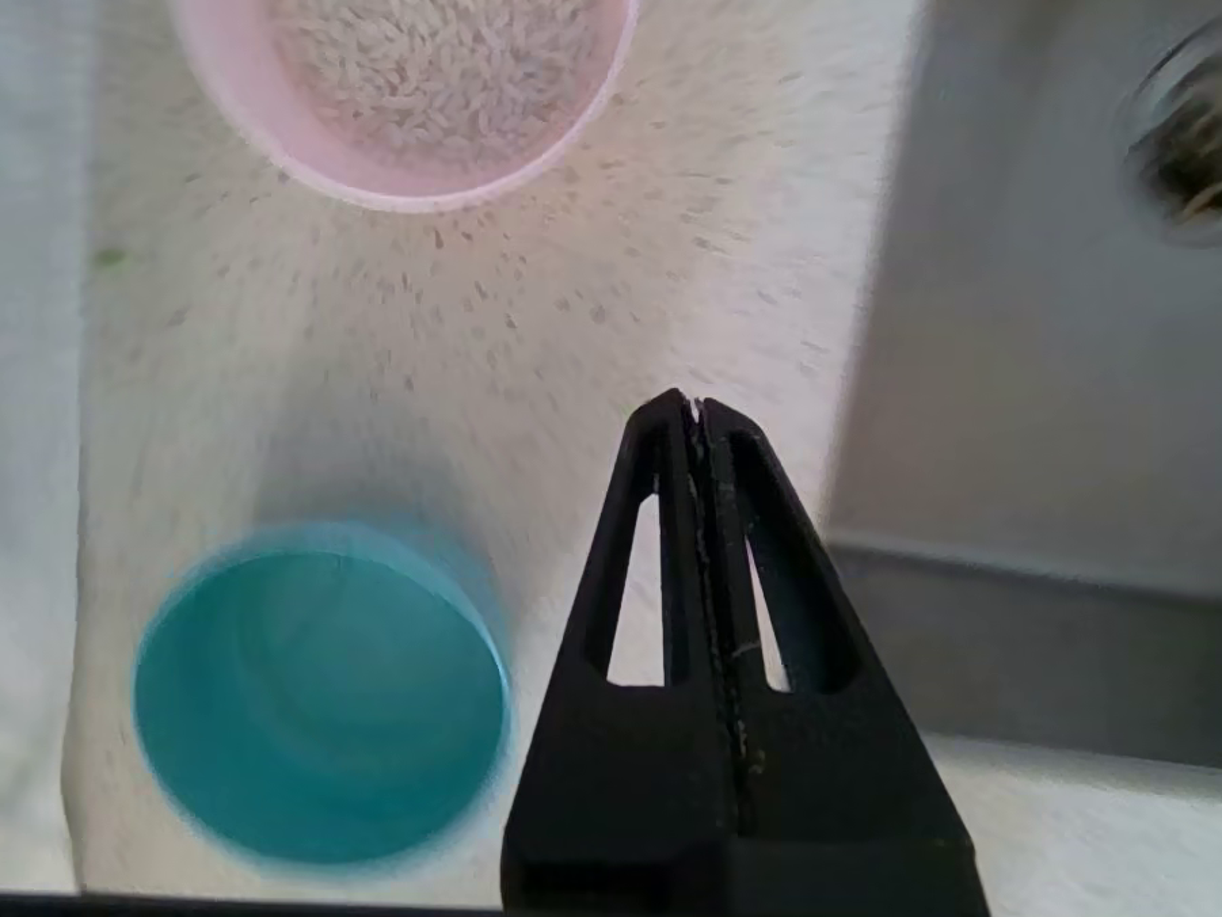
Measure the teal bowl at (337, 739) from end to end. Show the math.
Actual size ~ 11.6 cm
Edges: (241, 545), (397, 858)
Size in pixels = sqrt((397 - 241)**2 + (858 - 545)**2) = 350 px
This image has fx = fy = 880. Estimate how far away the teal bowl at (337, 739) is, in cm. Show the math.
Distance = focal length * actual size / size in pixels = 880 * 11.6 / 350 = 29.2 cm
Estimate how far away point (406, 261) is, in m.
0.293
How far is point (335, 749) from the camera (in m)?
0.318
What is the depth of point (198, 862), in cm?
33.2
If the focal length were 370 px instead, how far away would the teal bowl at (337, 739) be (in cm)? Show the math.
Distance = focal length * actual size / size in pixels = 370 * 11.6 / 350 = 12.3 cm
